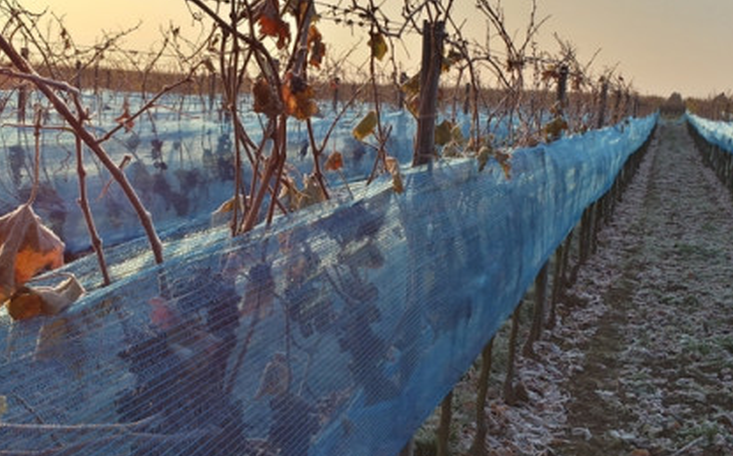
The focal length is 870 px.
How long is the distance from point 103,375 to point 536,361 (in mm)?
5034

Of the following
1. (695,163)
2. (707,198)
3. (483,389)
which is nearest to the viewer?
(483,389)

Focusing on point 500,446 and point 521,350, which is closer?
point 500,446

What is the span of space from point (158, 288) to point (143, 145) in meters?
4.98

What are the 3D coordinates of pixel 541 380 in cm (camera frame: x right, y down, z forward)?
(113, 98, 567)

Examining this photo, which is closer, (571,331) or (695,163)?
(571,331)

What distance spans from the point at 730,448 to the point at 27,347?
441cm

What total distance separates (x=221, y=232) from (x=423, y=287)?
26.3 inches

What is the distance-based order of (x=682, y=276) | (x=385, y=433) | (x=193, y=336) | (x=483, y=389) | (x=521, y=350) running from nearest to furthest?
(x=193, y=336) < (x=385, y=433) < (x=483, y=389) < (x=521, y=350) < (x=682, y=276)

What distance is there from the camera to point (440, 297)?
9.24ft

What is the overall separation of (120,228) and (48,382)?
4492mm

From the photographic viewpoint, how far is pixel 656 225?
12.9 metres

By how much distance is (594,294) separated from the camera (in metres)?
8.21

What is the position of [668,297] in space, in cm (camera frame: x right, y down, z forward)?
(277, 64, 807)

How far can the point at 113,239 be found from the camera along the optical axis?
17.8 feet

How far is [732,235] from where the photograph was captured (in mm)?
11946

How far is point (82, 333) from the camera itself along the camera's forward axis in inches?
48.2

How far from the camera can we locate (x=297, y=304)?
185cm

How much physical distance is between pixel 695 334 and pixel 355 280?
539 cm

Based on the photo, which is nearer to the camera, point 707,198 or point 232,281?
point 232,281

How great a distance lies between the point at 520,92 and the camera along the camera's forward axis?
6.20 meters

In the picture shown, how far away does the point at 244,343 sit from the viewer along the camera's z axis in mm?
1613

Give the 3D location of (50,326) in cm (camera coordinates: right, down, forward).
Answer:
(-43, 13, 118)
